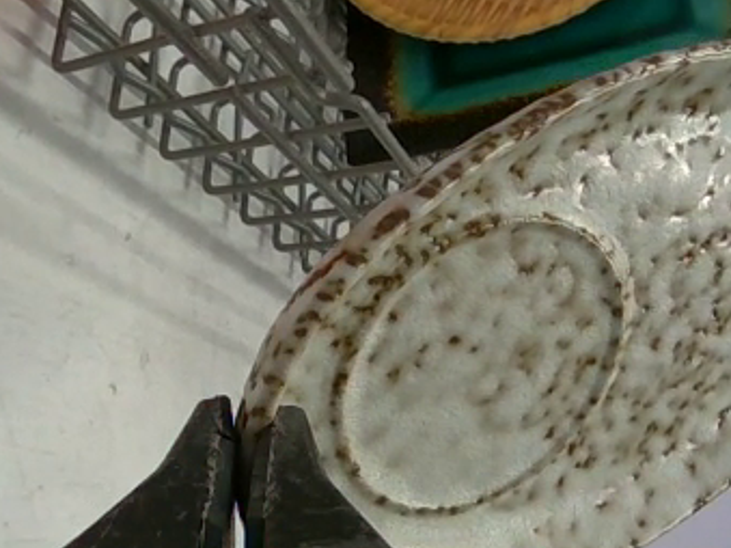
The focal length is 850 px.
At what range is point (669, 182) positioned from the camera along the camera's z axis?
170mm

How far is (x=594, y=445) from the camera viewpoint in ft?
0.63

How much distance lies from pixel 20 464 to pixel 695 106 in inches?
8.07

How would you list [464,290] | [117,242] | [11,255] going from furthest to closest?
[117,242] > [11,255] > [464,290]

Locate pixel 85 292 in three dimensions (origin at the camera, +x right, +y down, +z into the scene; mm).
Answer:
(-95, 6, 279)

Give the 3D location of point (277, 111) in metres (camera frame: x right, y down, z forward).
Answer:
(-0.042, -0.076, 0.400)

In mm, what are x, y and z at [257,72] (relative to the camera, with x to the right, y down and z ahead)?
(-48, -89, 379)

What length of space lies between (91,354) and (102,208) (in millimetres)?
52

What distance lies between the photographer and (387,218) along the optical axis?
0.13m

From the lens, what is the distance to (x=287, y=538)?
8.4cm

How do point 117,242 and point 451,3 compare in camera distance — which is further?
point 451,3

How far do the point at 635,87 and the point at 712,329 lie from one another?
0.07 metres

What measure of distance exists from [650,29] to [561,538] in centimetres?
28.5

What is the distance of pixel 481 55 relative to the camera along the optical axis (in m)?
0.43

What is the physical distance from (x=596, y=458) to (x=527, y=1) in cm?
28.1

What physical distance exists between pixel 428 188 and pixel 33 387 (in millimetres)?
173

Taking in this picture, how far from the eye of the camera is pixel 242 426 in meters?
0.13

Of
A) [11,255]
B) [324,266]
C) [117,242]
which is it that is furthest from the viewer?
[117,242]

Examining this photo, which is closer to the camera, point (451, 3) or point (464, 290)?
point (464, 290)

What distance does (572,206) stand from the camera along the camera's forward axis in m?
0.16

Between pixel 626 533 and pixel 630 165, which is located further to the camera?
pixel 626 533

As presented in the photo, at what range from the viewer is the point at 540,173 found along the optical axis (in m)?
0.15

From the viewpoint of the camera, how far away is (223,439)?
120 millimetres
